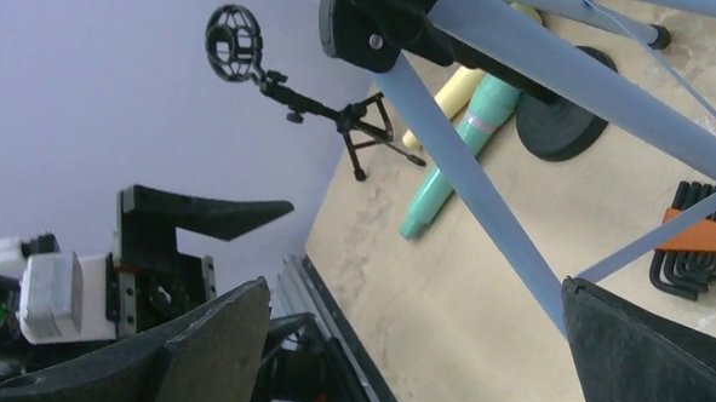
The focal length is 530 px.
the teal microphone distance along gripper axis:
34.8 cm
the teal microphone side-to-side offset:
7.8 cm to the right
